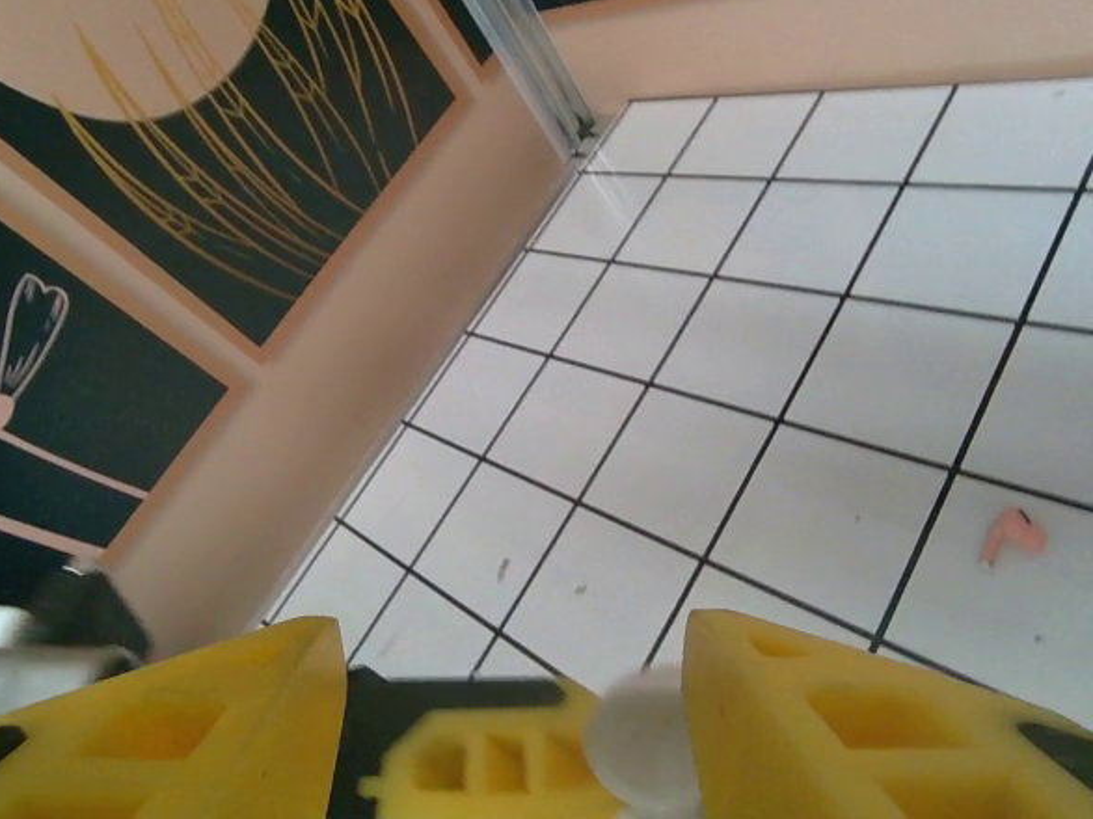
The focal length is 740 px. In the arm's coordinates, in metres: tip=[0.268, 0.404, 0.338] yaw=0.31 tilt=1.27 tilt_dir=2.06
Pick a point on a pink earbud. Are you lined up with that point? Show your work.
Pink earbud: at (1013, 533)
Going straight down, the gripper lands at: (627, 730)
Gap right in the image ≈ 0.099 m
Gap up in the image ≈ 0.147 m
Image right, in the arm's axes = (cos(yaw), sin(yaw)) = (cos(0.31), sin(0.31)) = (0.952, 0.305)
Image up, in the arm's axes = (-sin(yaw), cos(yaw)) = (-0.305, 0.952)
Move = gap right · image right + gap up · image up = 0.099 · (0.952, 0.305) + 0.147 · (-0.305, 0.952) = (0.049, 0.170) m
Target = tip + move = (0.268, 0.404) + (0.049, 0.170) = (0.317, 0.574) m
Length of the move = √(0.049² + 0.170²) = 0.177 m
Lined up (within 0.02 m)? 0.177 ≥ 0.02, so no
